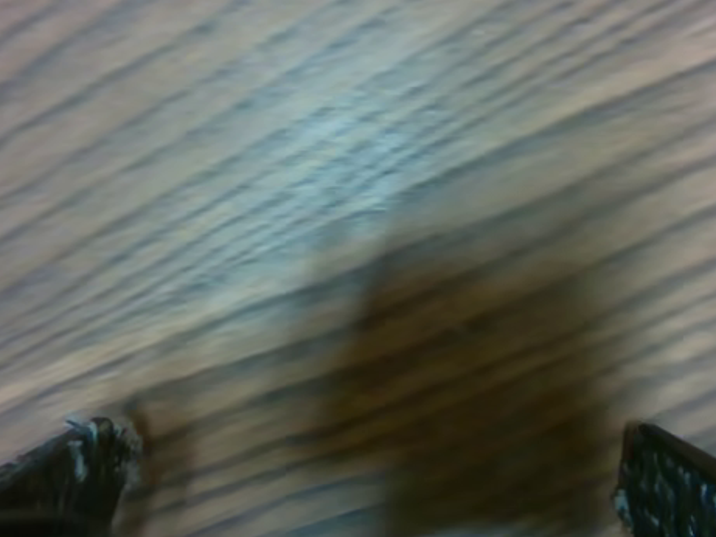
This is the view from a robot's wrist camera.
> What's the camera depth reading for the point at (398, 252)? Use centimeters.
9.9 cm
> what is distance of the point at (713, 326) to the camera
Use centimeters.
9.3 cm
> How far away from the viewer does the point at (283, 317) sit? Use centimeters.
10.1 cm
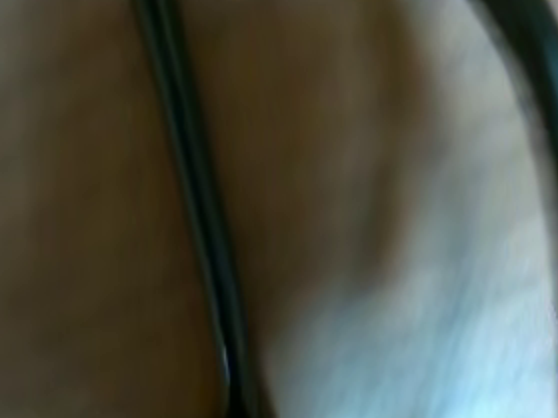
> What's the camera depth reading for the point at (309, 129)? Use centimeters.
7.9 cm
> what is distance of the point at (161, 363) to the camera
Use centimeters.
8.8 cm
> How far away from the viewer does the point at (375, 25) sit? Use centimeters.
7.5 cm
